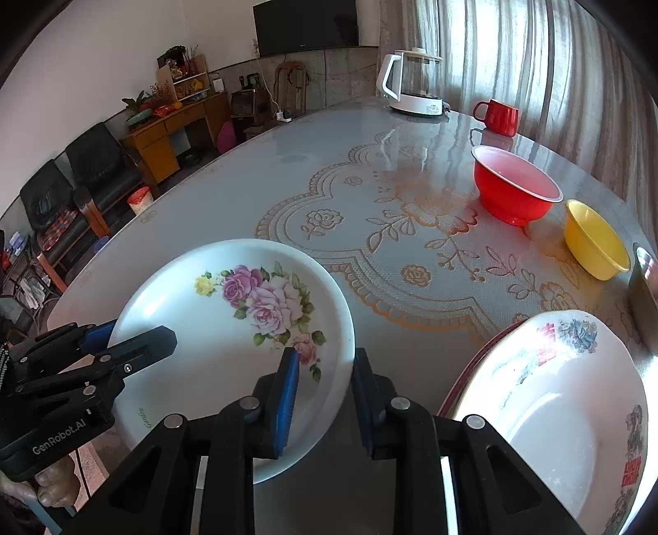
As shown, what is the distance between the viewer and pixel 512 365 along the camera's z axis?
3.55 inches

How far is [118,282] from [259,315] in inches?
6.94

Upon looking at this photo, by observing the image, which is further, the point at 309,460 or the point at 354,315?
the point at 354,315

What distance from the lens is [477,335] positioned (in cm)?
14.1

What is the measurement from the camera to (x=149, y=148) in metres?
1.679

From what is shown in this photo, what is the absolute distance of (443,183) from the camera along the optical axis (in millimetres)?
258

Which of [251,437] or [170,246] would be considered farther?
[170,246]

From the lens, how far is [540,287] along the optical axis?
158 millimetres

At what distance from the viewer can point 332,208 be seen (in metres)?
0.231

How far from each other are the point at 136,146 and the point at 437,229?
2.562 metres

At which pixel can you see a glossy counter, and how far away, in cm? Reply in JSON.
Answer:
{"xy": [255, 197], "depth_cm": 25.5}

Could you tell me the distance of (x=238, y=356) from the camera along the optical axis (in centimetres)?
14.1

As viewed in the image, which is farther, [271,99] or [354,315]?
[271,99]

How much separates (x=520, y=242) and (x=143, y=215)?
1.490ft

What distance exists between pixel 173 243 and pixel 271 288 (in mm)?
143

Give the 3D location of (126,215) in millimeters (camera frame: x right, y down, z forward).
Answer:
(-1800, -666, 1732)

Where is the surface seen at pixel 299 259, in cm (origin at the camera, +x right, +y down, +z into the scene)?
(-1.4, -1.6, 14.8)

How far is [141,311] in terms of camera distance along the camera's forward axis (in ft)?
0.460

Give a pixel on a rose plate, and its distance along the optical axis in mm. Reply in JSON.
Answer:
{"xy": [230, 329], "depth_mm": 151}
